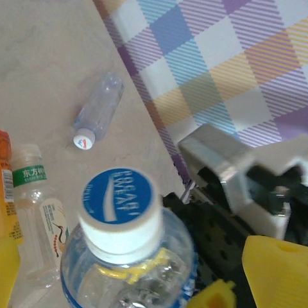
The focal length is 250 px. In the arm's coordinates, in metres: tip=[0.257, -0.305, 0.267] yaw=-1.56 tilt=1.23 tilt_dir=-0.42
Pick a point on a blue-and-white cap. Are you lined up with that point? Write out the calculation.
Blue-and-white cap: pixel (118, 195)
Spot straight below the gripper: (130, 249)
Gap right in the image ≈ -0.017 m
Gap up in the image ≈ 0.014 m
Image right, in the arm's axes = (cos(yaw), sin(yaw)) = (cos(-1.56), sin(-1.56)) = (0.011, -1.000)
Image up, in the arm's axes = (-sin(yaw), cos(yaw)) = (1.000, 0.011)
Move = gap right × image right + gap up × image up = -0.017 × (0.011, -1.000) + 0.014 × (1.000, 0.011) = (0.014, 0.017) m
New position = tip + move = (0.257, -0.305) + (0.014, 0.017) = (0.271, -0.288) m
Distance to move = √(0.014² + 0.017²) = 0.022 m
Lined up (within 0.02 m)? 0.022 ≥ 0.02, so no
